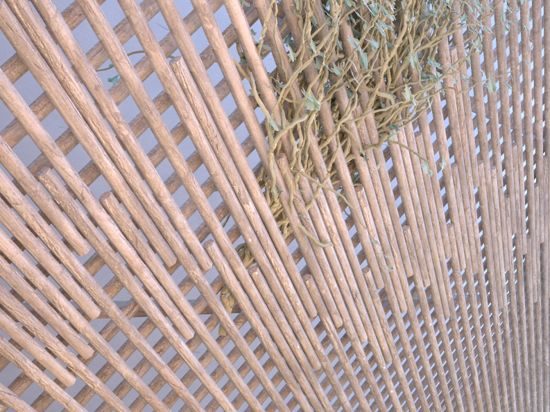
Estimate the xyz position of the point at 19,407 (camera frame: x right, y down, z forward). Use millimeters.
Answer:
(-591, 436, 1235)

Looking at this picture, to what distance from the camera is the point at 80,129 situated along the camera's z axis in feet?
4.26

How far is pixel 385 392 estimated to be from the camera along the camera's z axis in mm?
2467

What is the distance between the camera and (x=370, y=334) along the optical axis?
2178 mm

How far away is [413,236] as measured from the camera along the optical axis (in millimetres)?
2257

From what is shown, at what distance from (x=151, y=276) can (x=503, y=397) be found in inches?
106

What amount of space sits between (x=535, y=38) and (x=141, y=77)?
1.72 metres

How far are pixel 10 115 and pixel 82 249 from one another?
1534mm

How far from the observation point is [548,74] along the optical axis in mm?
2696

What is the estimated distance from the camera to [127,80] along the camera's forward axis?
4.50 feet

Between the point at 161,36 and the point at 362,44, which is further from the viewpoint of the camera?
the point at 161,36

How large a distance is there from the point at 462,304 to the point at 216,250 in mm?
1501

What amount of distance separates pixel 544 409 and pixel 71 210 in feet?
13.2

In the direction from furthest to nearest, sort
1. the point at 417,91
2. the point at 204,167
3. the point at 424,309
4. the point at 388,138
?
the point at 204,167
the point at 424,309
the point at 388,138
the point at 417,91

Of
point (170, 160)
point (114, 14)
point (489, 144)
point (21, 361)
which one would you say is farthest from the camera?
point (114, 14)

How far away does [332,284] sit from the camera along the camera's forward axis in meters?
1.96

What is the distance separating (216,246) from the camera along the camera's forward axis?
1.59 m

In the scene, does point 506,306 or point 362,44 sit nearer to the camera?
point 362,44

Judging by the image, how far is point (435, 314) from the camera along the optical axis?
2620 mm

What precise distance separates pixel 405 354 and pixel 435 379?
1.62ft

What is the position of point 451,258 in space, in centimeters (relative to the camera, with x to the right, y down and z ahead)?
(74, 21, 251)

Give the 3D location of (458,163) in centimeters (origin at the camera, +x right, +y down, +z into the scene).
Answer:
(69, -14, 237)

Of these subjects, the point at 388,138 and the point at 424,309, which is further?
the point at 424,309
